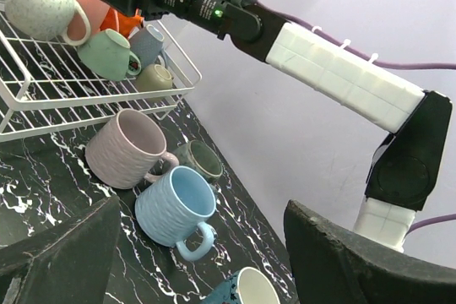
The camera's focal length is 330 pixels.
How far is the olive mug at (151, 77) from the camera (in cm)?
64.2
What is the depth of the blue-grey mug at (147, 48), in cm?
60.8
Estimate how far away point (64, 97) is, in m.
0.554
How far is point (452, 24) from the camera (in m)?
0.591
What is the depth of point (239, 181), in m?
0.814
